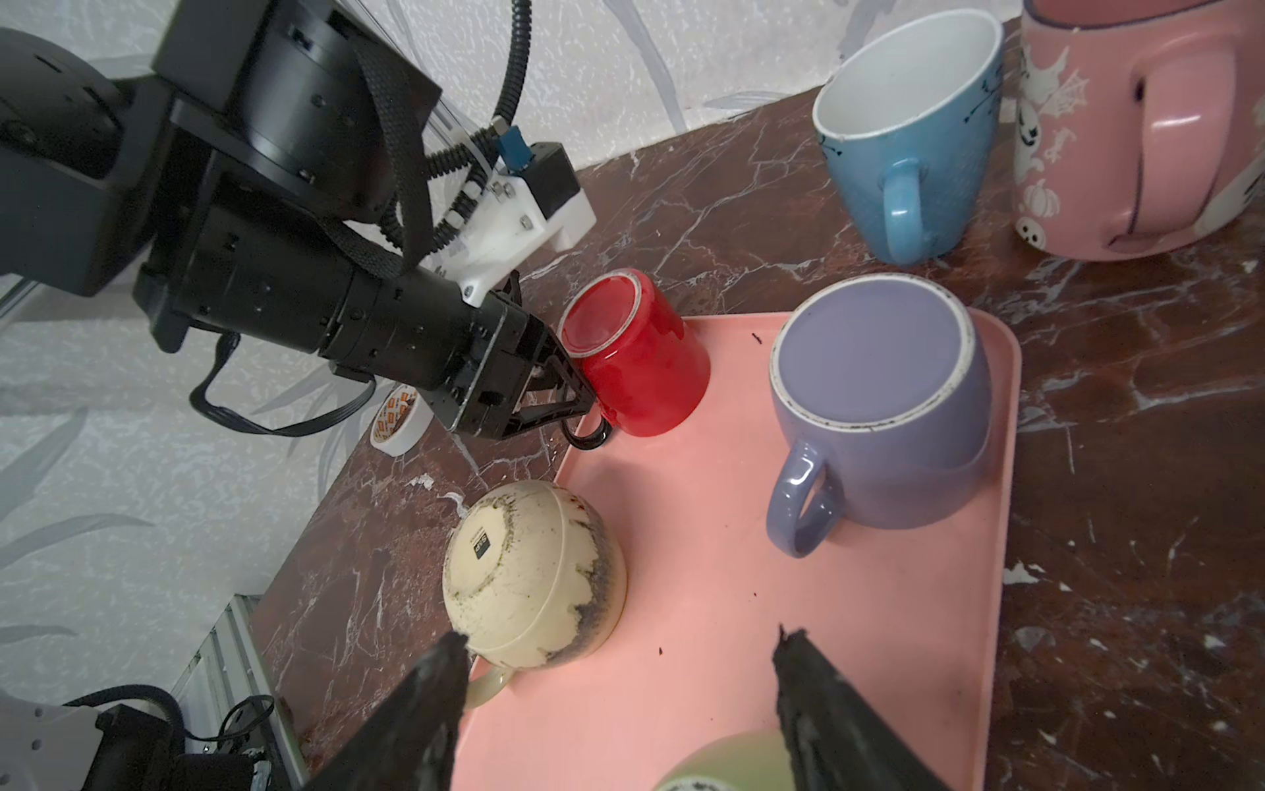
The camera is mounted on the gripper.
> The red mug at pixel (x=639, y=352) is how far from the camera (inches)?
Around 11.1 in.
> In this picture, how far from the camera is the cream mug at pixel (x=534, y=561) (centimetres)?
Around 23.2 cm.
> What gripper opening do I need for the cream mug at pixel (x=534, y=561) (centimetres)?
Around 9.8 cm.
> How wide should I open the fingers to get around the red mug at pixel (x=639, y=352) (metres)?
Around 0.074 m.
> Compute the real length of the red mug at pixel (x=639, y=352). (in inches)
Around 4.5 in.
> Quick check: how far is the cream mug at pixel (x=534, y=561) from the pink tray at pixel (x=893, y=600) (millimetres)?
Around 174 mm.
